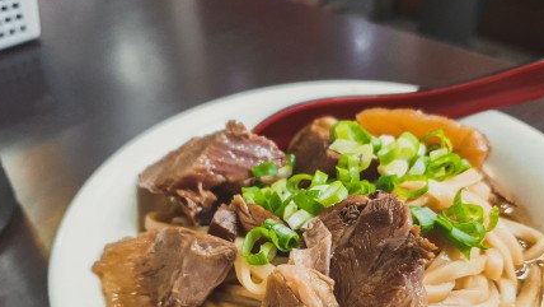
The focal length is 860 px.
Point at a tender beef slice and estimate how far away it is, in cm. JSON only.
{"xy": [210, 168], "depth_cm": 33.2}
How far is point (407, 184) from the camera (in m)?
0.324
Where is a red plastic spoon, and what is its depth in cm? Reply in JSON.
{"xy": [431, 98], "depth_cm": 36.1}
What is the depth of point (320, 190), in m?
0.317
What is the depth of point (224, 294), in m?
0.319
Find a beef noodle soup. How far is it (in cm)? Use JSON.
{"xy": [329, 277], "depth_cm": 29.2}
